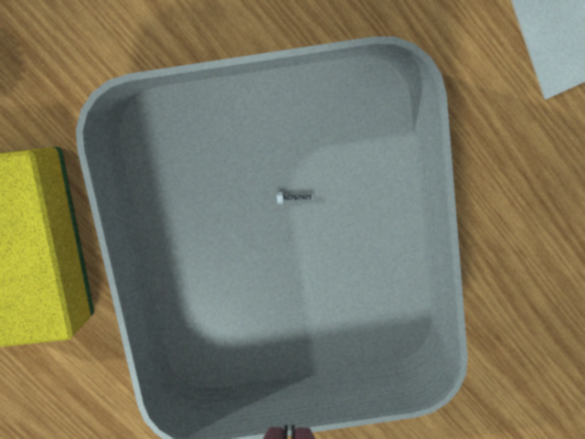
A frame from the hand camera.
How far is the bin @ (x=267, y=273) from me, looking through this camera?

Approximately 320 mm.

What depth would a depth sensor at the camera report for the bolt @ (x=292, y=198)?

Approximately 306 mm.

what is distance of the spot at pixel (x=281, y=314) to the camera

Approximately 326 mm.

Please report how much more distance separates the camera from the spot at pixel (x=276, y=389) than from the sponge @ (x=39, y=251).

Approximately 45 mm.

